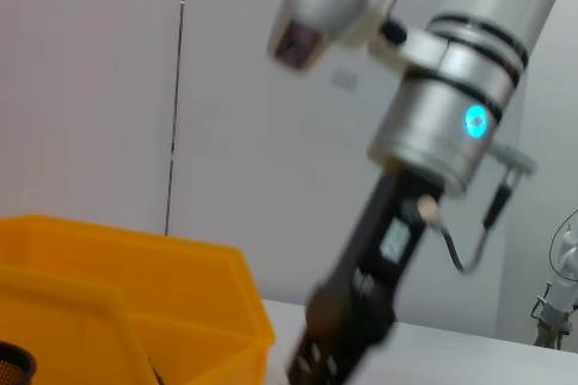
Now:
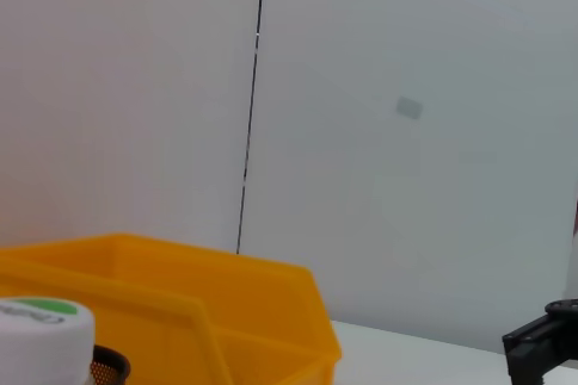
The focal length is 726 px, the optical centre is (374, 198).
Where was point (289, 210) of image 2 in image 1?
[220, 187]
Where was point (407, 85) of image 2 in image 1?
[342, 56]
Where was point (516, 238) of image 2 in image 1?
[454, 213]
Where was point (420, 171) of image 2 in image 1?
[357, 145]
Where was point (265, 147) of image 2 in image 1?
[193, 121]
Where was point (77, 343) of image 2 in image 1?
out of view
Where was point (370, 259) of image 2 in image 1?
[306, 236]
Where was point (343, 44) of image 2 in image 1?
[274, 12]
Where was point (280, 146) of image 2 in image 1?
[209, 119]
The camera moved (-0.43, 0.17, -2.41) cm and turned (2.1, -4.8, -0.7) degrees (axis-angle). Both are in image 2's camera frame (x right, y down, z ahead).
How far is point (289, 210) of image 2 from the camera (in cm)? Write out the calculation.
In image 1: (220, 187)
Lens distortion: small
Corrected for the turn = (220, 187) rotated by (-2.1, 4.8, 0.7) degrees = (283, 212)
Disparity in x = 283 − 289 = -6 px, too small to triangulate
Depth by eye ≈ 88.2 cm
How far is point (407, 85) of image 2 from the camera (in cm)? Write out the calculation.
In image 1: (342, 56)
Lens distortion: small
Corrected for the turn = (342, 56) rotated by (-2.1, 4.8, 0.7) degrees = (404, 83)
Disparity in x = 404 − 407 = -3 px, too small to triangulate
Depth by eye ≈ 83.9 cm
